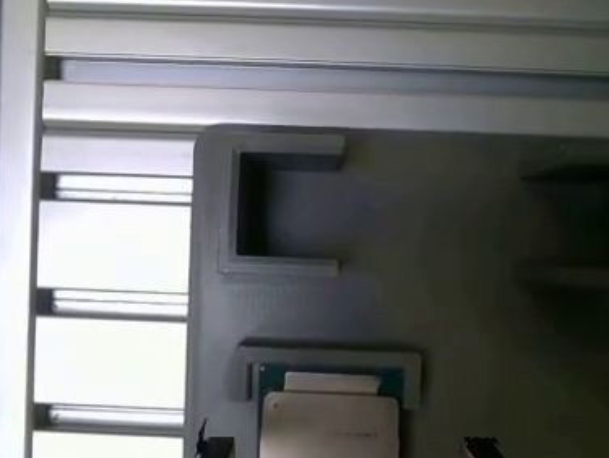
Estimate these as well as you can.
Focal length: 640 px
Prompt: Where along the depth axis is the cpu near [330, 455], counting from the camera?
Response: about 193 mm

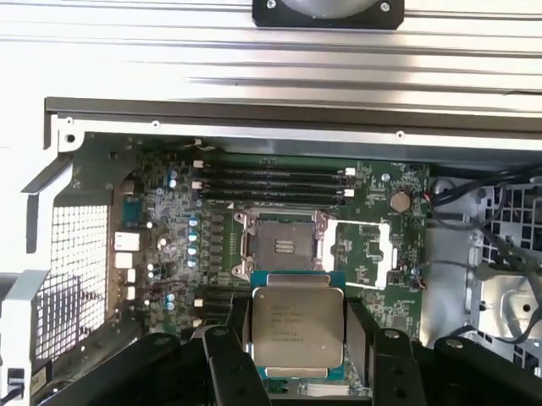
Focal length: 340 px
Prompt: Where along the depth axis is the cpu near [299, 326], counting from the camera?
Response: about 157 mm

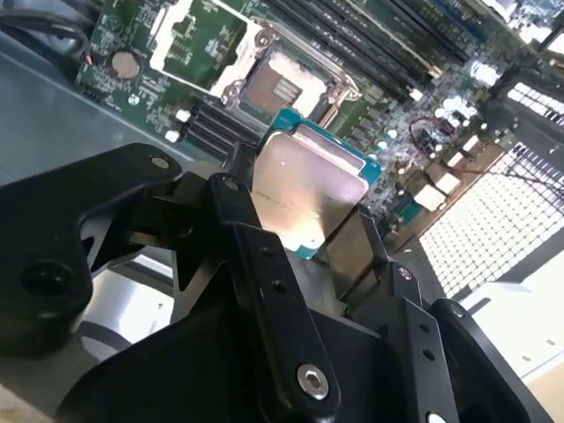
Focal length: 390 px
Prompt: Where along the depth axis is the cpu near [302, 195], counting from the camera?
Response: about 143 mm

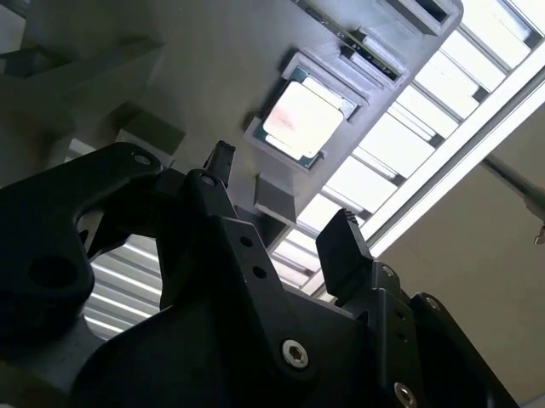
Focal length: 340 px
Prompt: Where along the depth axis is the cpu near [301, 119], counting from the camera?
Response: about 217 mm

